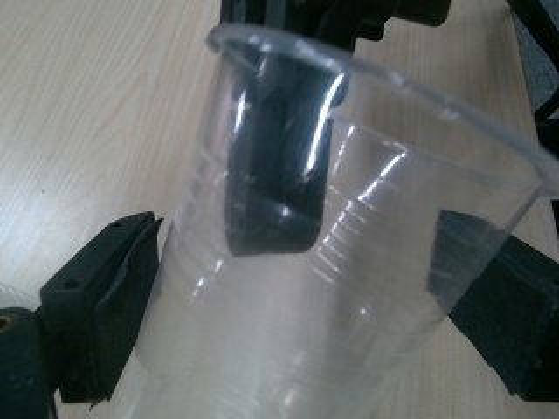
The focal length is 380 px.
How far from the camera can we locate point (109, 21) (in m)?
0.341

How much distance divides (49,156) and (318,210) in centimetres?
24.8

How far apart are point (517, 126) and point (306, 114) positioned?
0.146 meters

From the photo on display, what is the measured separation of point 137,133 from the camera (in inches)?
9.80

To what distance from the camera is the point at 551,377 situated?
0.071 metres

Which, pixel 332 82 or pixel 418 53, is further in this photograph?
pixel 418 53

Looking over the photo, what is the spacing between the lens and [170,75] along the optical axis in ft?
0.894

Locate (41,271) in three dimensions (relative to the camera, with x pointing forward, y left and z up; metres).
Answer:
(0.209, 0.137, -0.036)

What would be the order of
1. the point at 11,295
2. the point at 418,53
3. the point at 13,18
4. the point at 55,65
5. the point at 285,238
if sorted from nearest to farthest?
the point at 285,238, the point at 11,295, the point at 418,53, the point at 55,65, the point at 13,18

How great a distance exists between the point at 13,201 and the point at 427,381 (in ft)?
0.876

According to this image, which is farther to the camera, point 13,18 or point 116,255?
point 13,18

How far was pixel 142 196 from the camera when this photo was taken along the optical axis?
0.718ft

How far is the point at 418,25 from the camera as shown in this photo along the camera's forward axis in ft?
0.765

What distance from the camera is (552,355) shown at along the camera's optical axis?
6.9 centimetres

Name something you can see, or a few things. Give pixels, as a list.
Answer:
- clear cup (343, 288)

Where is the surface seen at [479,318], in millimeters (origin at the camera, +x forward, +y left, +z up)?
(83, -43, -23)

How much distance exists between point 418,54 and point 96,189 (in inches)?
8.20

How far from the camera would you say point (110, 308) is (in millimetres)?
69
